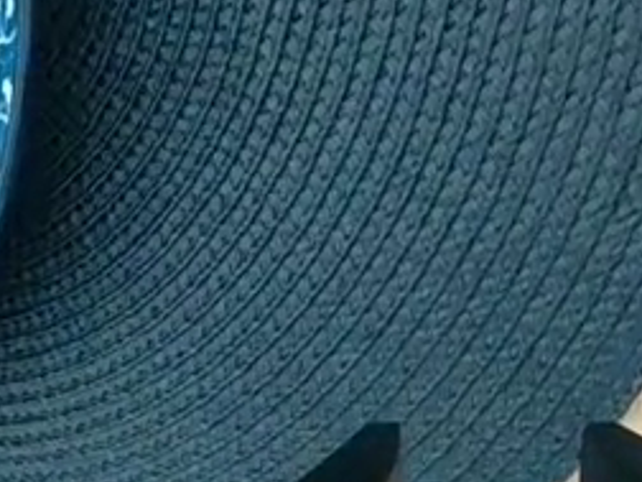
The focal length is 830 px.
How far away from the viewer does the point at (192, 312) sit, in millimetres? around 184 millimetres
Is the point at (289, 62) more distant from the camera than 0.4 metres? no
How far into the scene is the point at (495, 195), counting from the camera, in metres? around 0.152 metres
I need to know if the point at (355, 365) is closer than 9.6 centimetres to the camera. no
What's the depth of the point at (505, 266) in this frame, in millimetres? around 154 millimetres
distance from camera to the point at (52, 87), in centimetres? around 19.2 centimetres
